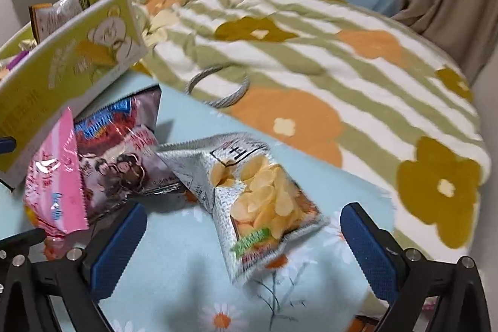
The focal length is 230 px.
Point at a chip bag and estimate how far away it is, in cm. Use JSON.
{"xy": [259, 209], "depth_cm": 14.0}
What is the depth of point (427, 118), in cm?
48.4
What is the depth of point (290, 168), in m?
0.229
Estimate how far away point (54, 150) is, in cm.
16.0
